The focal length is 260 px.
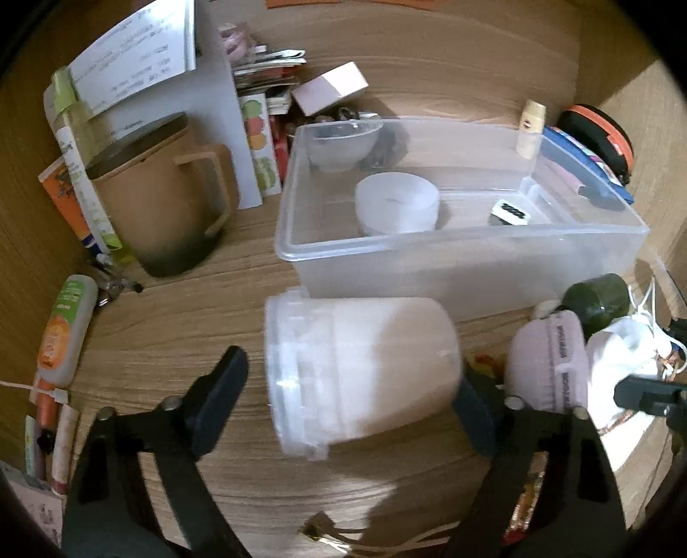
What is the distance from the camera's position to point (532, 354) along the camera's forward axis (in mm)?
84

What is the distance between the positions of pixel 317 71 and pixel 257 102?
0.129 metres

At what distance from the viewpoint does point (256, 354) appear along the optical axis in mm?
142

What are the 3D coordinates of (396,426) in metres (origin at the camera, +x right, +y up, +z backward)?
(0.019, -0.052, -0.081)

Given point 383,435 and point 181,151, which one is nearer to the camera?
point 383,435

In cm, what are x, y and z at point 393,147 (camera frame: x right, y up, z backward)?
(4.3, 11.3, -20.5)

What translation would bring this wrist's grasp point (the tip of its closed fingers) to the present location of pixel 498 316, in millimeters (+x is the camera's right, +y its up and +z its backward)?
(99, 10, -16)

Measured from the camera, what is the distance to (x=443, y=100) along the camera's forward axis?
0.289 meters

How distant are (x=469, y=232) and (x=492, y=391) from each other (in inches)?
2.26

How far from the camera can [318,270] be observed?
3.62 inches

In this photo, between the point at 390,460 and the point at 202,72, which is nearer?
the point at 390,460

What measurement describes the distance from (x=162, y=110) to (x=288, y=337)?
221 millimetres

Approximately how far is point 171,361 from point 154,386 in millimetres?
22

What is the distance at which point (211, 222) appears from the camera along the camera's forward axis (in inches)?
7.31

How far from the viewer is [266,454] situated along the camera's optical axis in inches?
4.08

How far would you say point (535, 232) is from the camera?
8.9 centimetres

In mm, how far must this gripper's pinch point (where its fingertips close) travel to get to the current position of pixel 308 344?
58

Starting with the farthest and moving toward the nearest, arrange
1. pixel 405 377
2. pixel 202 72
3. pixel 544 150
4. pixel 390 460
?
pixel 544 150 > pixel 202 72 > pixel 390 460 > pixel 405 377

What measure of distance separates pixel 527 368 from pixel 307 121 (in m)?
0.269

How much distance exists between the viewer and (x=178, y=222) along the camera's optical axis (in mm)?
157

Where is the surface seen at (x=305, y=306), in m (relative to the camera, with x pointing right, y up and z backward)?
(-0.012, -0.009, -0.085)

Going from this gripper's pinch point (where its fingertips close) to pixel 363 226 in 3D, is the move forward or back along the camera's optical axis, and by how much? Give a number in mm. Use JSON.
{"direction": "forward", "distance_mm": 58}

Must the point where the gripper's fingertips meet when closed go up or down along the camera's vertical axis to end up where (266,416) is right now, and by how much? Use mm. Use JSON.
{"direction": "down", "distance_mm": 36}

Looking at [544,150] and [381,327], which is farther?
[544,150]

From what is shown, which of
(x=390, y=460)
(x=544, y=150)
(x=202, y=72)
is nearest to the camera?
(x=390, y=460)

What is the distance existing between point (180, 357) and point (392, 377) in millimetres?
135

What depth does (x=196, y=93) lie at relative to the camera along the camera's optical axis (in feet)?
0.483
